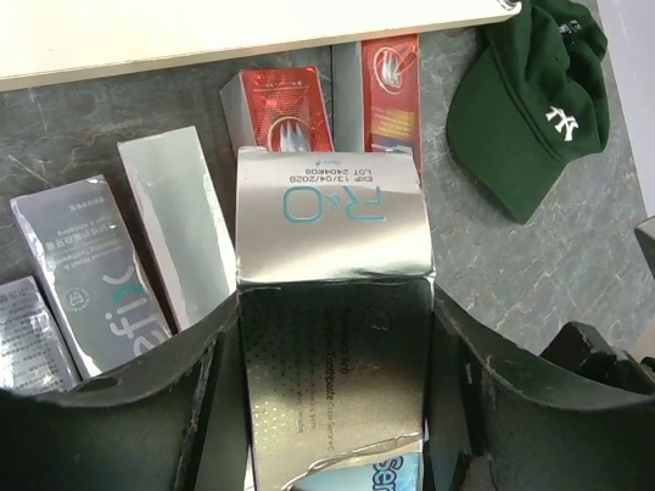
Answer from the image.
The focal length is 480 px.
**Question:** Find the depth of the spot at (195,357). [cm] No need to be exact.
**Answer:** Around 9 cm

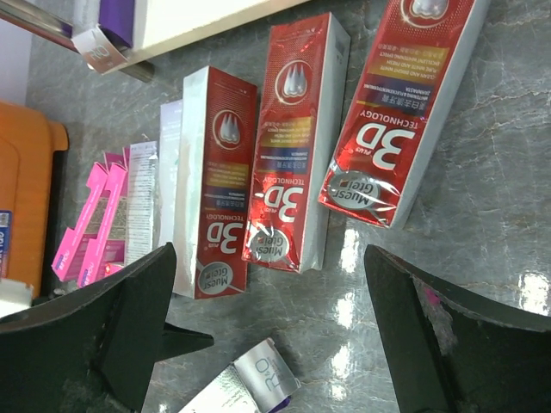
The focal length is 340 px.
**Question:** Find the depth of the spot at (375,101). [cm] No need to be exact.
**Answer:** Around 23 cm

